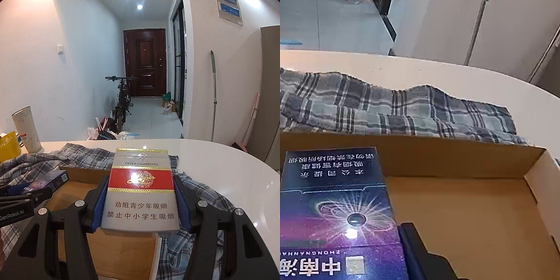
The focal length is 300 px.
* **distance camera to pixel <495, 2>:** 55.4in
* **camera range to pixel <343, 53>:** 13.8in
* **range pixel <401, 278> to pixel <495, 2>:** 62.0in
